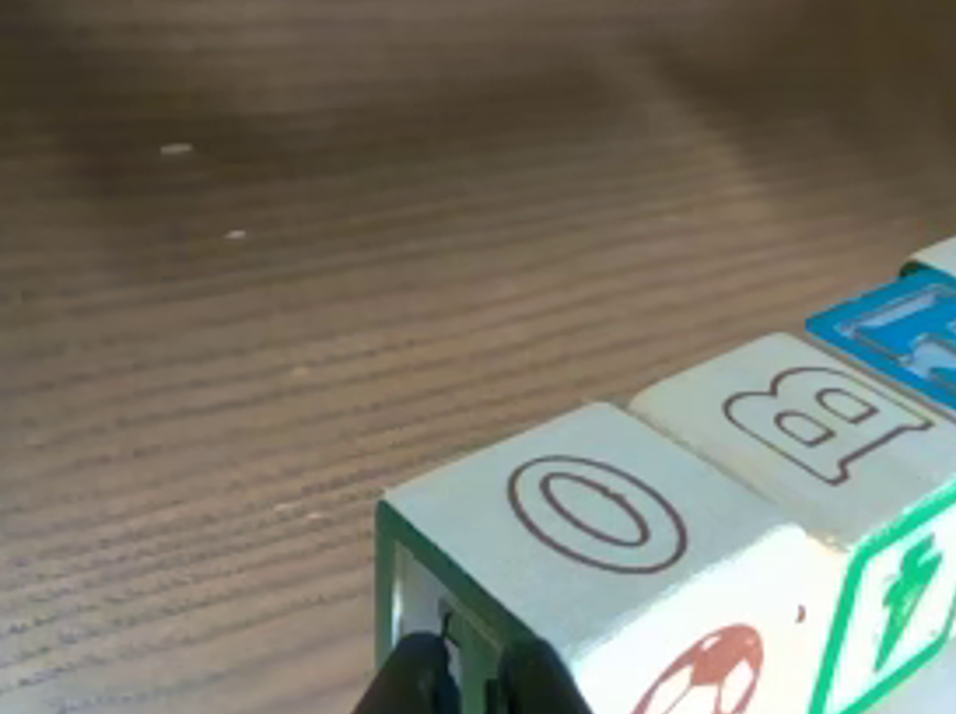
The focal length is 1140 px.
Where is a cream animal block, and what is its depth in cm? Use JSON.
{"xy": [583, 540], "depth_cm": 10.1}
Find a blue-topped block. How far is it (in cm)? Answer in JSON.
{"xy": [954, 341], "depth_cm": 13.8}
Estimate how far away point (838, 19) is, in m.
0.303
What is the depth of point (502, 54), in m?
0.237
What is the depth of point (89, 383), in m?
0.183
